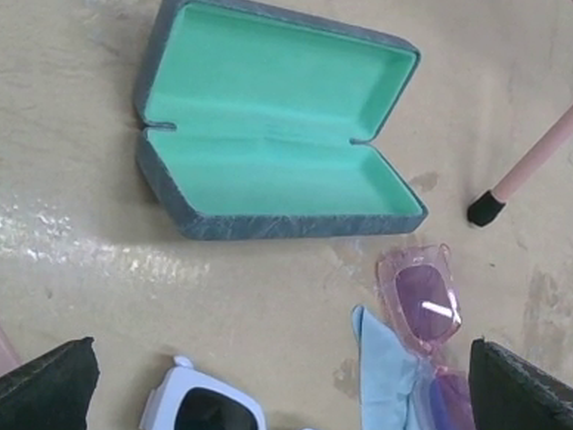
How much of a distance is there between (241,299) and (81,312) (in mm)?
89

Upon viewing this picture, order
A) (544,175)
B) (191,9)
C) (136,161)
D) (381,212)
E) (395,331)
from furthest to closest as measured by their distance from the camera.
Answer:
(544,175), (395,331), (381,212), (136,161), (191,9)

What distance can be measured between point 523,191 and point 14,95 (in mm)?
408

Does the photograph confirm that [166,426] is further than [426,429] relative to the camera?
No

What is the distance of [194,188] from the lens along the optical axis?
11.65 inches

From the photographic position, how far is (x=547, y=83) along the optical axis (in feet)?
1.872

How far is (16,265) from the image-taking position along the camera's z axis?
0.281 meters

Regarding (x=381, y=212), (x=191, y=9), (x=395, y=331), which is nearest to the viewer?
(x=191, y=9)

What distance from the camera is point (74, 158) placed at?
0.300m

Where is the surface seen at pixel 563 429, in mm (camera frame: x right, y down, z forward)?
(41, 32, 90)

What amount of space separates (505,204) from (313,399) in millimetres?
210

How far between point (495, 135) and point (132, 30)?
0.314 meters

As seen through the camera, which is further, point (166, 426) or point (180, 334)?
point (180, 334)

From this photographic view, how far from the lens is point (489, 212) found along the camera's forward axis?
47.0cm

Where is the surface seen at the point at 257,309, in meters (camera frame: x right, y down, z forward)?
(-0.016, 0.054, 0.357)

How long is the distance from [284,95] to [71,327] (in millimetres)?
166

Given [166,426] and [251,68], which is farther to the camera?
[251,68]

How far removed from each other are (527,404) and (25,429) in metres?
0.086

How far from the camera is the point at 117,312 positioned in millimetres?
307

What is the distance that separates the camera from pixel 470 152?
1.610 feet

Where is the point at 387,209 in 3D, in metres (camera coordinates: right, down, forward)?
(0.060, -0.003, 0.372)

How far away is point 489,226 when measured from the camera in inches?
19.69

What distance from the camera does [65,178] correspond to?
0.973 ft
